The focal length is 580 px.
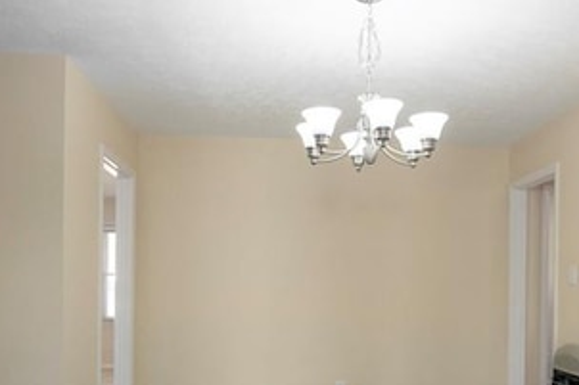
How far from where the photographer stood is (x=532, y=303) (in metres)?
4.97

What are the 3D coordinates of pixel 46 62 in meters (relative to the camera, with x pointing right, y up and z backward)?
(-1.30, 0.69, -3.37)

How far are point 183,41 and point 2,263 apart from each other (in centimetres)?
153

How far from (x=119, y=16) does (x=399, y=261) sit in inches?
121

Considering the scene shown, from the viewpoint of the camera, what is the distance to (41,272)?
10.6 feet

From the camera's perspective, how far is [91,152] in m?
3.77

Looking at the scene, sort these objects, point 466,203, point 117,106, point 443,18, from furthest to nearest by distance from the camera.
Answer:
point 466,203 > point 117,106 > point 443,18

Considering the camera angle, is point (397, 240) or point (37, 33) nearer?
point (37, 33)

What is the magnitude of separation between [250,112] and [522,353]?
3.08 m

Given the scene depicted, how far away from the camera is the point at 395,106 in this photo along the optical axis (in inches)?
94.7

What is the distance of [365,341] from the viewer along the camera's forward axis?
190 inches

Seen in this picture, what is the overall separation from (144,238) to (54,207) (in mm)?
1632

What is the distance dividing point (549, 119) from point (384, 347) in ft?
7.41

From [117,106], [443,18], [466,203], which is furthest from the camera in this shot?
[466,203]

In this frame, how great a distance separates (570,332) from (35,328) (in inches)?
133

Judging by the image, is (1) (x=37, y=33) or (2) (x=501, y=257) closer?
(1) (x=37, y=33)

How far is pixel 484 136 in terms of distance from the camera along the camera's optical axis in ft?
15.7

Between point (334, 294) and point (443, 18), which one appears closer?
point (443, 18)

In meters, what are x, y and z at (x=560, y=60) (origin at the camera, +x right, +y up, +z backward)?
(1.47, 0.71, -3.12)

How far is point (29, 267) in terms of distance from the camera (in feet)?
10.6

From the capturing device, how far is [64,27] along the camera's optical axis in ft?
9.80

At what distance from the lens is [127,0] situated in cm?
268

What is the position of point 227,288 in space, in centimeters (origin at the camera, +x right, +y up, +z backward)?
(-51, -82, -486)
